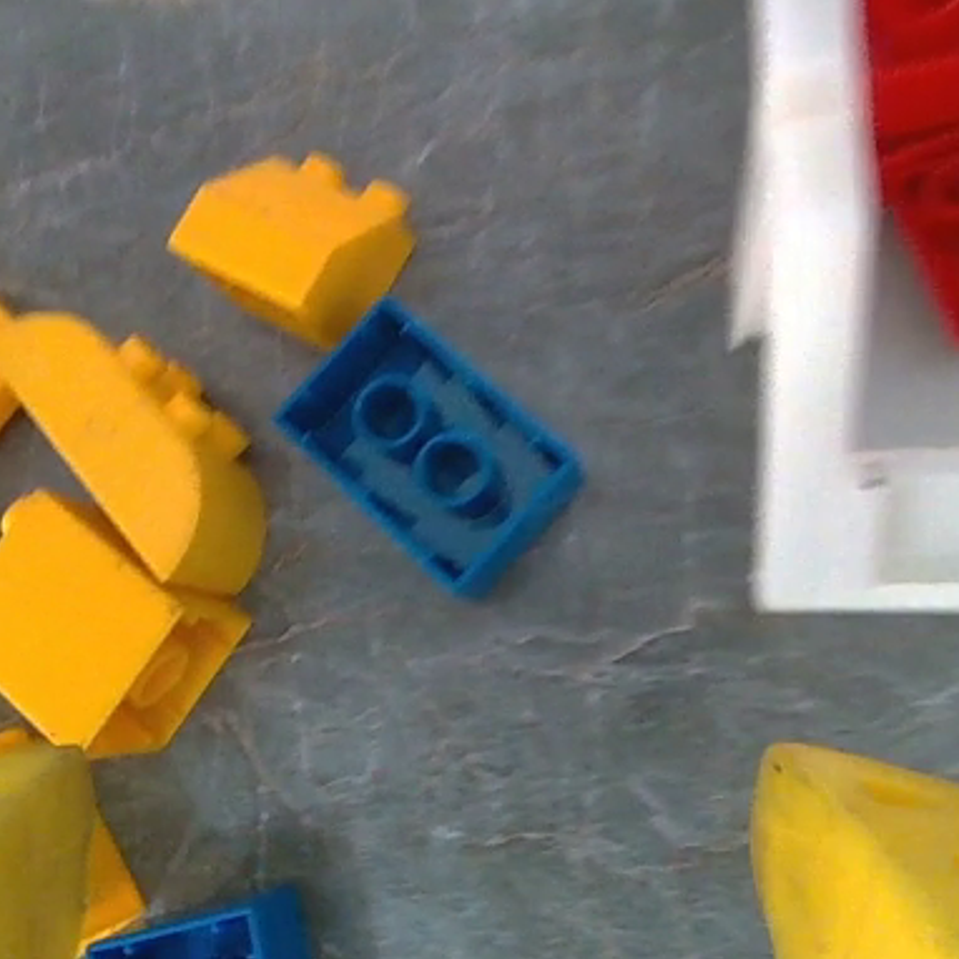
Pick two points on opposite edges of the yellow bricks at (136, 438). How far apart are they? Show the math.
Actual size ≈ 6.4 cm
Opposite edges: (40, 318), (247, 577)
Apparent size = √((247 − 40)² + (577 − 318)²) = 332 px
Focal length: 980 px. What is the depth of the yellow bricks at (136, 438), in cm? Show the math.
Distance = focal length × actual size / apparent size = 980 × 6.4 / 332 = 18.9 cm
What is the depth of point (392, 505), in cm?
17.9
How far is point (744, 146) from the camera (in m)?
0.197
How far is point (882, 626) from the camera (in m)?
0.170
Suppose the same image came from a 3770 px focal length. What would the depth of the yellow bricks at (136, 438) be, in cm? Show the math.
Distance = focal length × actual size / apparent size = 3770 × 6.4 / 332 = 72.7 cm
